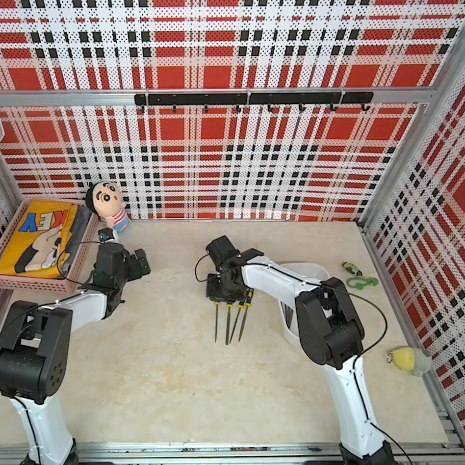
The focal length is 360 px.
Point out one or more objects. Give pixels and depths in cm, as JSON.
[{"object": "yellow plush ball", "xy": [403, 356], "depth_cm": 87.7}, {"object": "cartoon boy plush doll", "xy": [104, 197], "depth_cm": 110.6}, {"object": "yellow printed folded cloth", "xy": [38, 244], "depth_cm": 108.7}, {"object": "pink perforated basket", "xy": [40, 283], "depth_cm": 102.1}]
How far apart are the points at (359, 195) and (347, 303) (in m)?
0.725
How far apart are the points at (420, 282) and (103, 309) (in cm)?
88.4
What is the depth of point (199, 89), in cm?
92.6
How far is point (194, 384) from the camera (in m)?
0.881
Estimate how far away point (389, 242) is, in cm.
116.1
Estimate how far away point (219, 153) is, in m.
1.088
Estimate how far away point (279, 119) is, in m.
0.999
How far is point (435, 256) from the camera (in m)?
0.950
